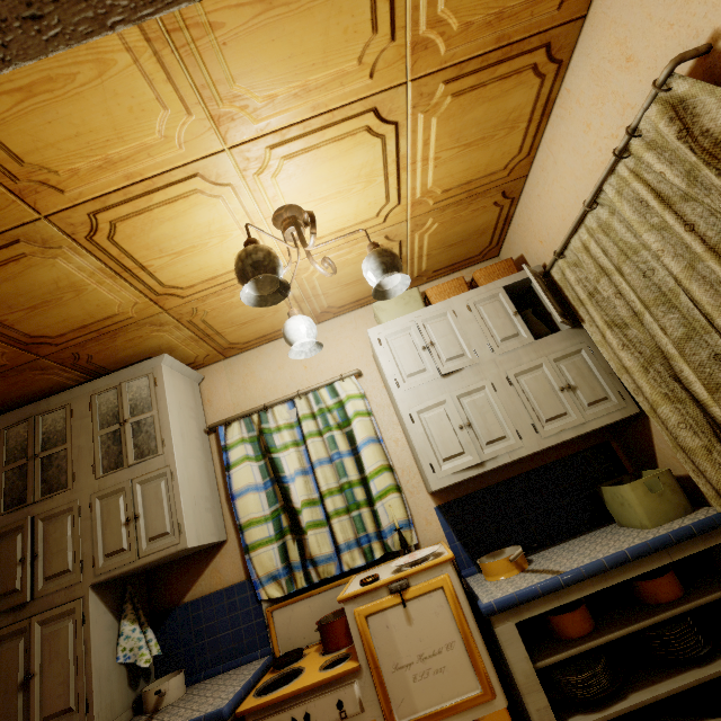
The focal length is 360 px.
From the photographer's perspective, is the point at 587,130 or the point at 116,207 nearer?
the point at 116,207

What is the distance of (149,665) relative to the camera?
2289 mm

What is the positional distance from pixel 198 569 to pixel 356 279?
2.35 meters

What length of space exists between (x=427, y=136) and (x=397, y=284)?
77cm

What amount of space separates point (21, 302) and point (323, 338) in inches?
73.6

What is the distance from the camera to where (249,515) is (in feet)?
8.27

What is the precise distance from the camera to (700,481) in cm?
177

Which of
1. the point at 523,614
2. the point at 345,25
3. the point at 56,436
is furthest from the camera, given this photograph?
the point at 56,436

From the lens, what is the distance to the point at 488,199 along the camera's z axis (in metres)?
2.43

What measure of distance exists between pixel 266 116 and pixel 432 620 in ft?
7.78

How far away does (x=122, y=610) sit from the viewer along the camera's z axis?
2234 mm

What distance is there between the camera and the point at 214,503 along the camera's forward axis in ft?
8.41

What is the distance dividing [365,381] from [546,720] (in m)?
2.05

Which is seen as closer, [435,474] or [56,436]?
[435,474]

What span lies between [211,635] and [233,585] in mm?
309

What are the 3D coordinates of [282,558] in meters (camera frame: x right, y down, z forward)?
(-0.52, 1.32, 2.41)

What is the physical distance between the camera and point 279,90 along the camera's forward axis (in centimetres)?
142

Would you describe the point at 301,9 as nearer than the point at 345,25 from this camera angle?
Yes

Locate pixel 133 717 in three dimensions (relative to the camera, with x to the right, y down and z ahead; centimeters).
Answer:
(-129, 203, 205)

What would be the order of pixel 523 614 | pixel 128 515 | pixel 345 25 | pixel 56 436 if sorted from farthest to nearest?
pixel 56 436
pixel 128 515
pixel 523 614
pixel 345 25

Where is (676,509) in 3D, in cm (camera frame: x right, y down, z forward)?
(165, 78, 188)

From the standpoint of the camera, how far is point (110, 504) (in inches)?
88.1

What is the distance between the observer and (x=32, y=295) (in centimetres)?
187
